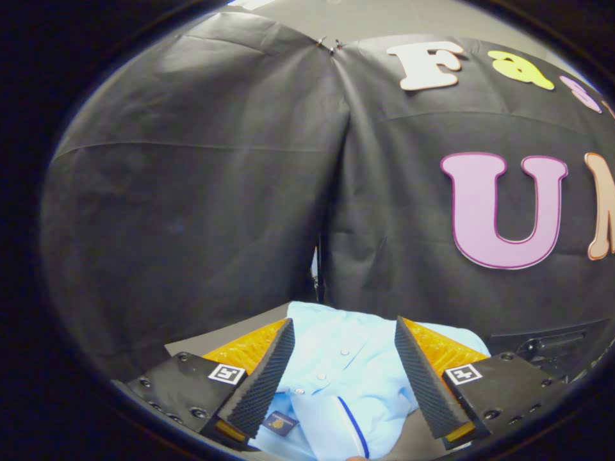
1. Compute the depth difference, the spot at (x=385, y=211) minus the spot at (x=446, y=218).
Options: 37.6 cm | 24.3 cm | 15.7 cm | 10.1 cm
10.1 cm
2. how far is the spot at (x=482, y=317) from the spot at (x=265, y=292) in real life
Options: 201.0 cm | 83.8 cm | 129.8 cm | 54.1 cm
54.1 cm
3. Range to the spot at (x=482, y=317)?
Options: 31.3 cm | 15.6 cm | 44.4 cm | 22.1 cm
31.3 cm
